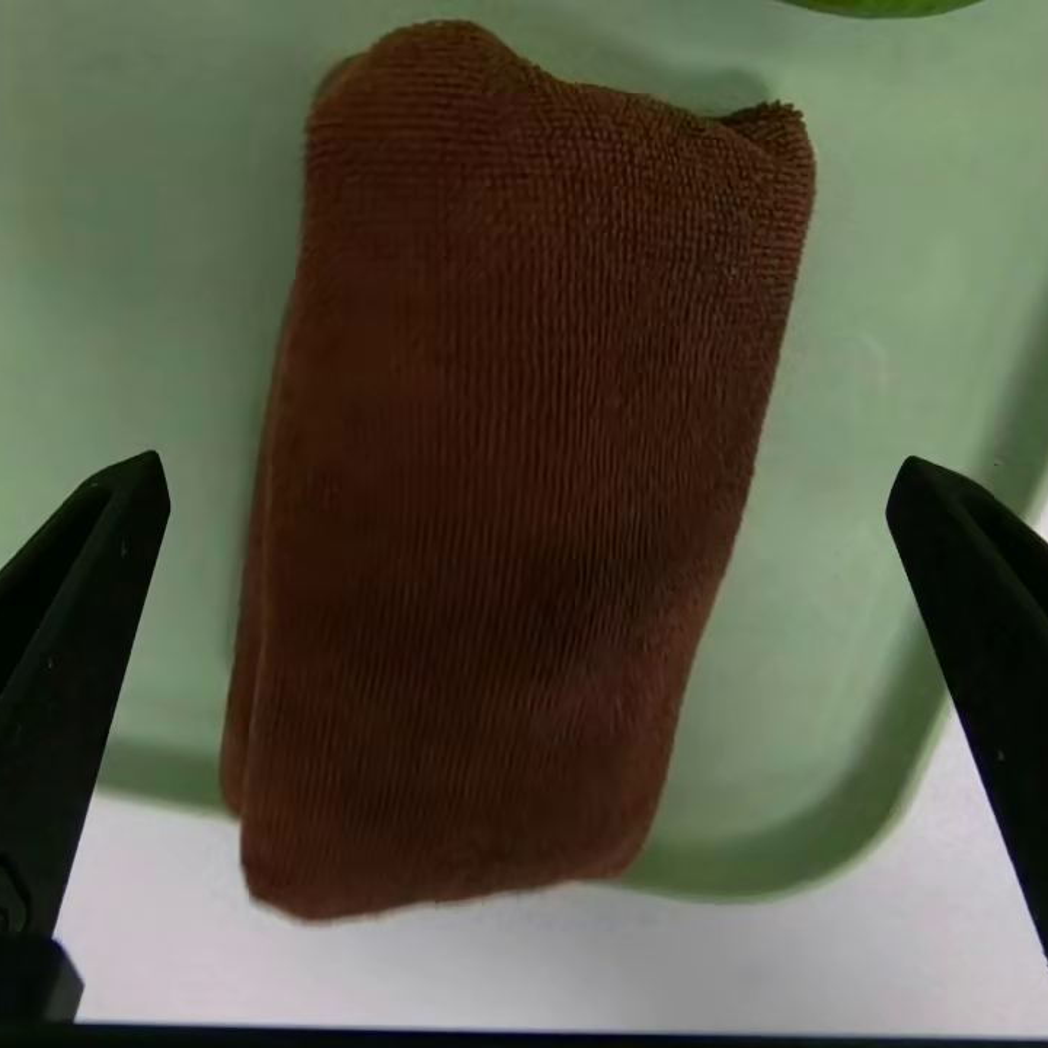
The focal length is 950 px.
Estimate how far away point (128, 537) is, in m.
0.11
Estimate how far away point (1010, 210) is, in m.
0.16
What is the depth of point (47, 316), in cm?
17.5
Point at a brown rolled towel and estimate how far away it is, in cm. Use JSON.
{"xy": [508, 479], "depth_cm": 12.7}
